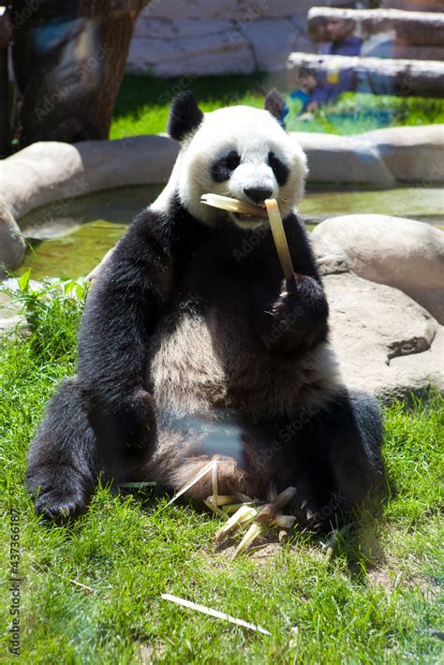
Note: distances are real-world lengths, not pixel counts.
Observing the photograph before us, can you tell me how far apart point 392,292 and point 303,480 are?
2238mm

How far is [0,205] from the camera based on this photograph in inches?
241

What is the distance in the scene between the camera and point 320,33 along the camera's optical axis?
42.3 feet

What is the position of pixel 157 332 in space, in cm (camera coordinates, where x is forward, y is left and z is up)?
(361, 29, 0)

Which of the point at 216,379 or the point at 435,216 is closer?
the point at 216,379

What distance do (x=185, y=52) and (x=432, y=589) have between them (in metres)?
14.9

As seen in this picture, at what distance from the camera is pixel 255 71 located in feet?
53.5

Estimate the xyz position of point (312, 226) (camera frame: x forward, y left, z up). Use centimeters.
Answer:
(773, -89, 104)

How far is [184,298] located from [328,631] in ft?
5.22

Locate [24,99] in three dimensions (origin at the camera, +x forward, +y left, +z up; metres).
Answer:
(8.86, 2.22, 2.62)

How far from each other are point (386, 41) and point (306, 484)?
35.2 feet

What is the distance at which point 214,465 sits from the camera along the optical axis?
11.2 feet

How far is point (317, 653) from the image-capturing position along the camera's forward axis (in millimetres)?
2580

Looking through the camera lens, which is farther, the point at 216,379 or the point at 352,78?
the point at 352,78

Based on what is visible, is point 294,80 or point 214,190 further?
point 294,80

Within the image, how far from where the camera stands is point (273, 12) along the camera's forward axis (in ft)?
57.7

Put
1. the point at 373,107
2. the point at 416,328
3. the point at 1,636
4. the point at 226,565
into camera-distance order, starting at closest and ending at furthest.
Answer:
the point at 1,636, the point at 226,565, the point at 416,328, the point at 373,107

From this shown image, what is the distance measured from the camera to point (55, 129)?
29.3 feet

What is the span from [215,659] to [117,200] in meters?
6.62

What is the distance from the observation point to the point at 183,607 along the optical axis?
2811mm

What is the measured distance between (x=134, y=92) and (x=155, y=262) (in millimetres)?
11001

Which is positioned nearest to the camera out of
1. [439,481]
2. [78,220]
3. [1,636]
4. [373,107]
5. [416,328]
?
[1,636]

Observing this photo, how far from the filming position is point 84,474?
3.39 metres
